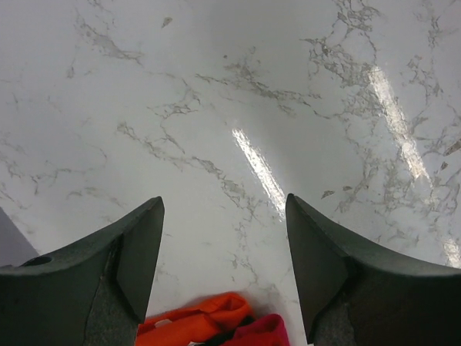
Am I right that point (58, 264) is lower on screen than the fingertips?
yes
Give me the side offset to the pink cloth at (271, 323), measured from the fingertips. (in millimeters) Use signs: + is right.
53
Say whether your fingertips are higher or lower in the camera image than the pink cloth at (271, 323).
higher
